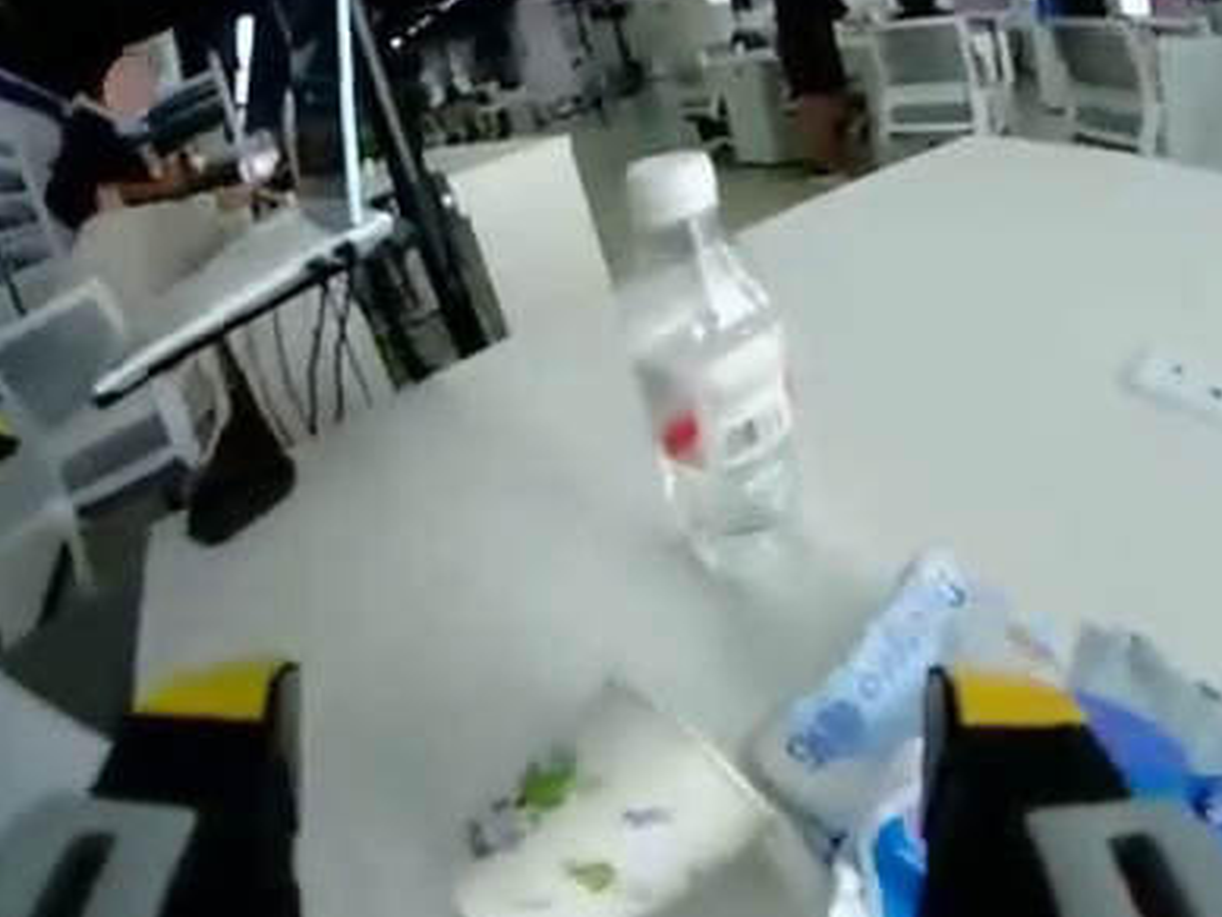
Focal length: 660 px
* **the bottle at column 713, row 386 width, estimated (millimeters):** 59
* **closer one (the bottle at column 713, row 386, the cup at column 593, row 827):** cup
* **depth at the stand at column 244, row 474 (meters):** 0.452
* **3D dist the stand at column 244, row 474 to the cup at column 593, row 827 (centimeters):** 41.7
